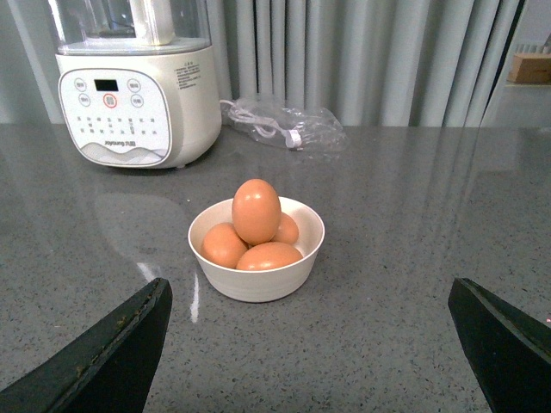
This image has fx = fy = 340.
### If I tell you to grab whichever is farther left in the image, which do you take, the white blender-type appliance at (133,103) or the egg at (256,209)?
the white blender-type appliance

### If this photo were printed on thin paper and viewed from the front, which side would the white blender-type appliance at (133,103) be on, left or right?
left

### If a photographer sorted just the egg at (256,209) and the white blender-type appliance at (133,103) into near and far layers, would the white blender-type appliance at (133,103) go in the foreground or the background?
the background

